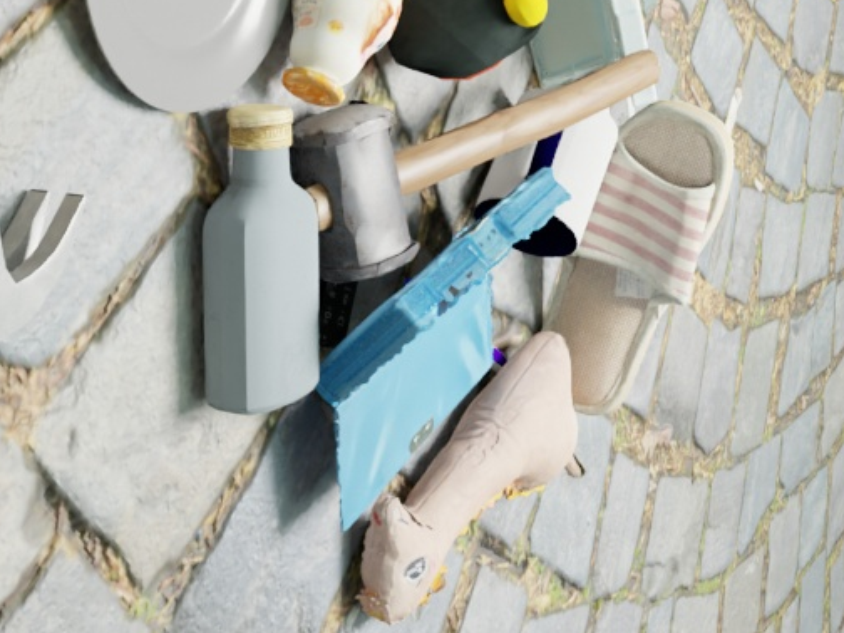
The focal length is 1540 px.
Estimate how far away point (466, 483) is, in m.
1.056
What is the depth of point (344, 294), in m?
0.933
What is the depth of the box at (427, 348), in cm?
97.2
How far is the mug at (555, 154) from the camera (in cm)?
109.6
